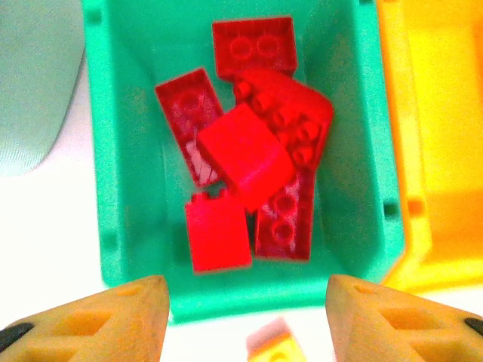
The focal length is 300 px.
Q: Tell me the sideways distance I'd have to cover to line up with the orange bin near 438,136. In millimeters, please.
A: Approximately 130mm to the right.
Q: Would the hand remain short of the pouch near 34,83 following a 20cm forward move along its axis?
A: nope
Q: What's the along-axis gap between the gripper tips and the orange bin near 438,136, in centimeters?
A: Around 12.3cm forward.
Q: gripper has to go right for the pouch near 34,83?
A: nope
